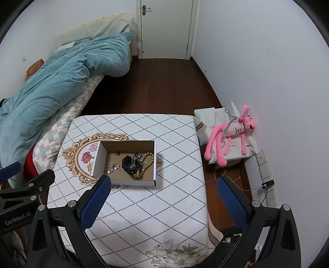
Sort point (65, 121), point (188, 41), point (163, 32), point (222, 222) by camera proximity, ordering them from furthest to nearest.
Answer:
point (188, 41)
point (163, 32)
point (222, 222)
point (65, 121)

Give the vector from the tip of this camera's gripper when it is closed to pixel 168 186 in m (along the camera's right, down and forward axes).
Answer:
(0.012, 0.103, 0.238)

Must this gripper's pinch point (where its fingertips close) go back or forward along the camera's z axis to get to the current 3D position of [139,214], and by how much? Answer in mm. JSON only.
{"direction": "forward", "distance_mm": 185}

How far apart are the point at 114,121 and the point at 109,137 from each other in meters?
0.082

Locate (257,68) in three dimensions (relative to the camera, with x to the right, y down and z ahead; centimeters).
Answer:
(59.5, -45.0, 54.1)

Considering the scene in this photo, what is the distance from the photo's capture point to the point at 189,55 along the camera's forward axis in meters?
1.890

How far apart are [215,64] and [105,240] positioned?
160.4 cm

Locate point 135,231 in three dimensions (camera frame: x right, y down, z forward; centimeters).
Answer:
(-7.9, 25.8, 28.5)

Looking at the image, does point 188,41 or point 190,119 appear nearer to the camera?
point 190,119

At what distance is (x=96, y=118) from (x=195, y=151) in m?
0.440

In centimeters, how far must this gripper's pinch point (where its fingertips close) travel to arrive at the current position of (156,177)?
26.5

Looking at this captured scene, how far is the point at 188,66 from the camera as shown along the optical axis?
178.2 cm

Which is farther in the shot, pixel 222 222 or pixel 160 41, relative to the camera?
pixel 160 41

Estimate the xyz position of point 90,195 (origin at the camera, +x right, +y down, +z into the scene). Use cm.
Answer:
(-5.3, 4.0, 7.5)

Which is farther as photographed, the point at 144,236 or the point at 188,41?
the point at 188,41

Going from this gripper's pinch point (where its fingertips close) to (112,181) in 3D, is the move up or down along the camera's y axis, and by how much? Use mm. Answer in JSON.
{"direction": "down", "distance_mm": 80}

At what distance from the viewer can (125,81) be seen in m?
1.464

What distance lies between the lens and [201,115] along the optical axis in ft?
2.867

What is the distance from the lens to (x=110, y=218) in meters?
0.299

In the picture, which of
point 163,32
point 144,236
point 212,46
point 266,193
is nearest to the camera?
point 144,236

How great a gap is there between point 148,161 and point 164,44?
213.3 cm

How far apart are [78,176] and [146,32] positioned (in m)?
2.185

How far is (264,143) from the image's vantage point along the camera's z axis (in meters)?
0.589

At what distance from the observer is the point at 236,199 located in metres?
0.071

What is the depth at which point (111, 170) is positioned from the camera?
38.2 centimetres

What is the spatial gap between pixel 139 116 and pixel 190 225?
0.440 meters

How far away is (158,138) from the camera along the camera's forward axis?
46.1 centimetres
